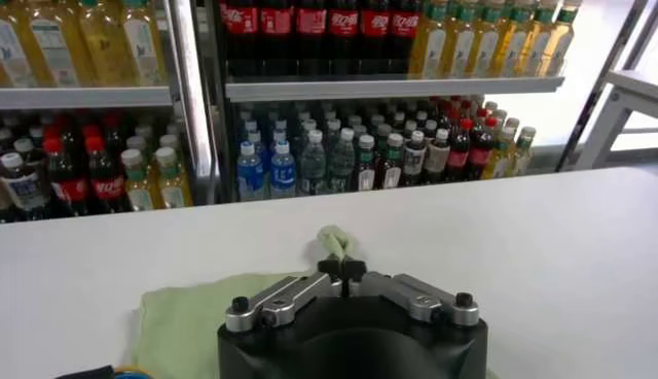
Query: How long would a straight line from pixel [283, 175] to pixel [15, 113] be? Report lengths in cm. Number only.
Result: 56.8
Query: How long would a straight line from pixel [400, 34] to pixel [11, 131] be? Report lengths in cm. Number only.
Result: 81.8
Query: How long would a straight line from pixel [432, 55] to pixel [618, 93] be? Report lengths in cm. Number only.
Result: 43.5
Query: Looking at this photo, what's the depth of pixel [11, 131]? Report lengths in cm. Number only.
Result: 67.9
